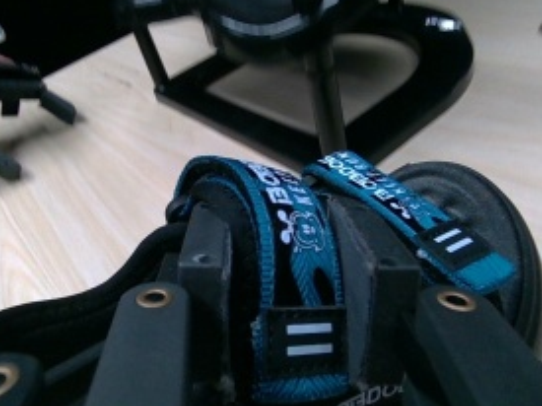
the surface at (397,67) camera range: 36.5 cm
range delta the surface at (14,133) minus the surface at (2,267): 18.4 cm
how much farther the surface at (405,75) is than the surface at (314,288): 26.5 cm
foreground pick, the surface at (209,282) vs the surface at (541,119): the surface at (209,282)
